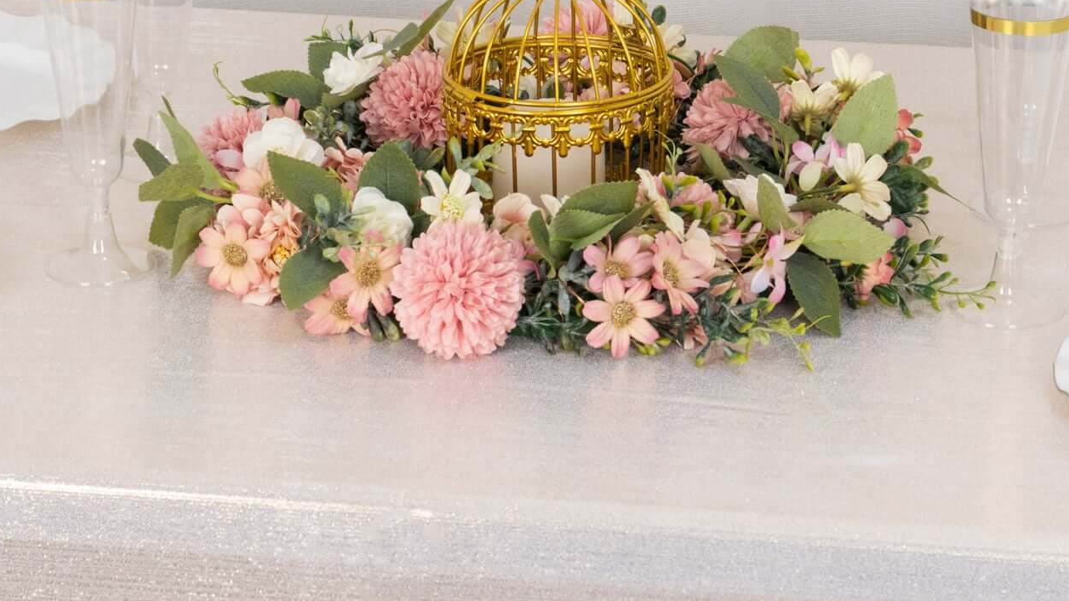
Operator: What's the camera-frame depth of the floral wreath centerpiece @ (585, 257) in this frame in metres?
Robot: 1.31
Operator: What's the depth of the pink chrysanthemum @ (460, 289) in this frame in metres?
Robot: 1.30
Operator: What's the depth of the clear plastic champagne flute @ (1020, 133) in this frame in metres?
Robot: 1.30
